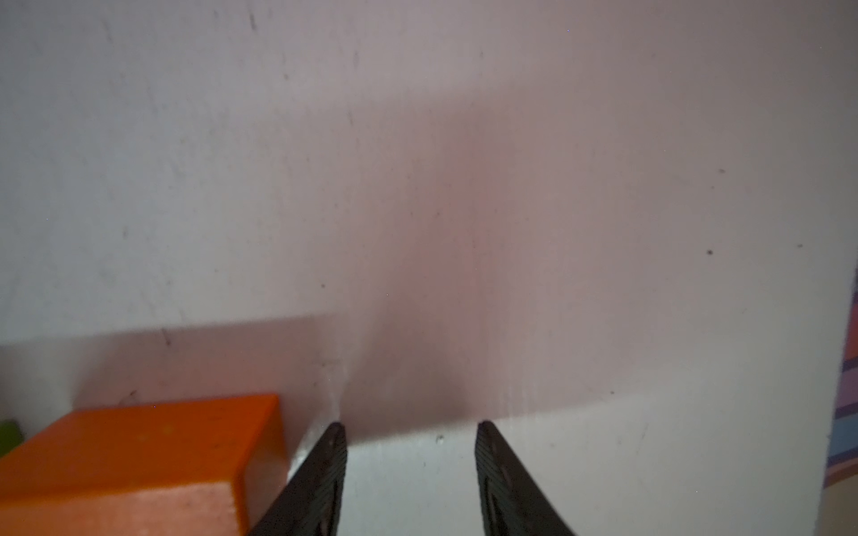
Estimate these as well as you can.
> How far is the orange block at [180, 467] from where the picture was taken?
It's about 6.5 cm away.
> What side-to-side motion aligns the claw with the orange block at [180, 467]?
Probably 5.2 cm to the left.
